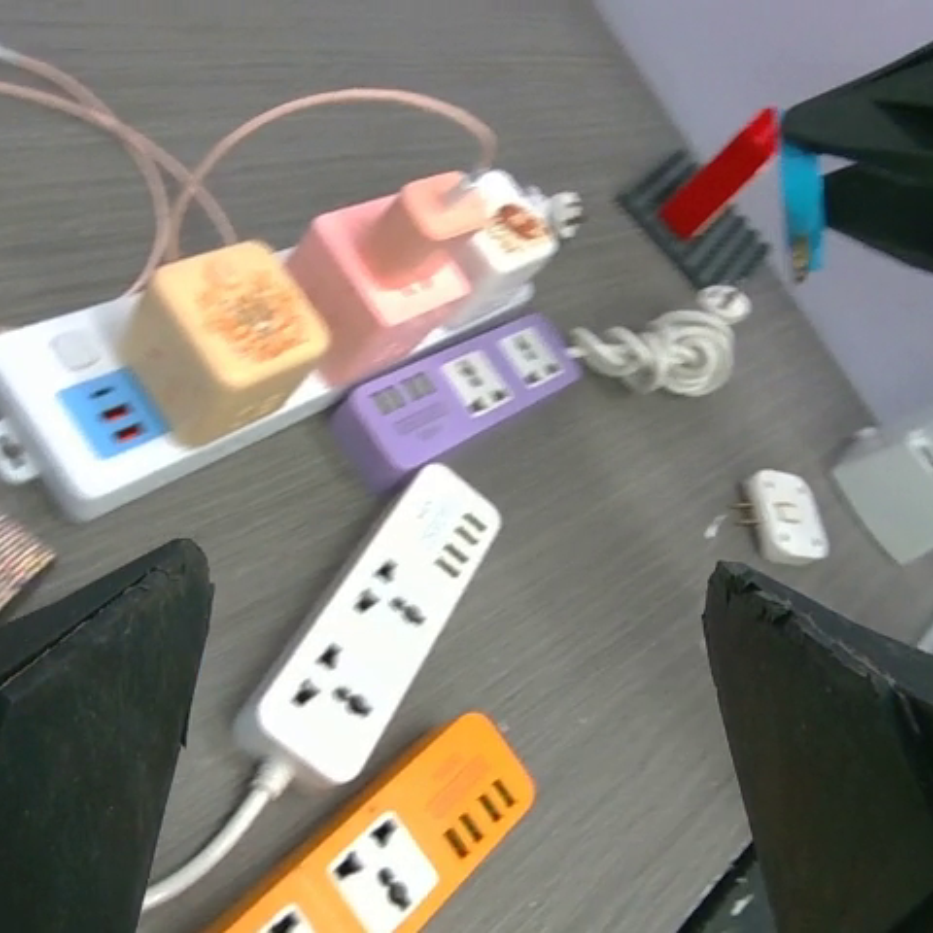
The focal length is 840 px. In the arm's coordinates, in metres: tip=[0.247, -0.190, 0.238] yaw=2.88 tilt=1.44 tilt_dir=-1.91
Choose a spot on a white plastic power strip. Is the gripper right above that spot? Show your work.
White plastic power strip: at (41, 358)
Going straight down, the gripper lands at: (164, 790)
Error right in the picture ≈ -0.084 m
Error up in the picture ≈ 0.150 m
Picture right, in the arm's axes = (cos(yaw), sin(yaw)) = (cos(2.88), sin(2.88)) = (-0.966, 0.259)
Picture up, in the arm's axes = (-sin(yaw), cos(yaw)) = (-0.259, -0.966)
Move = error right · picture right + error up · picture up = -0.084 · (-0.966, 0.259) + 0.150 · (-0.259, -0.966) = (0.042, -0.167) m
Goal = tip + move = (0.247, -0.190) + (0.042, -0.167) = (0.289, -0.357) m
Length of the move = √(0.042² + (-0.167)²) = 0.172 m
Lined up (within 0.02 m)? 0.172 ≥ 0.02, so no
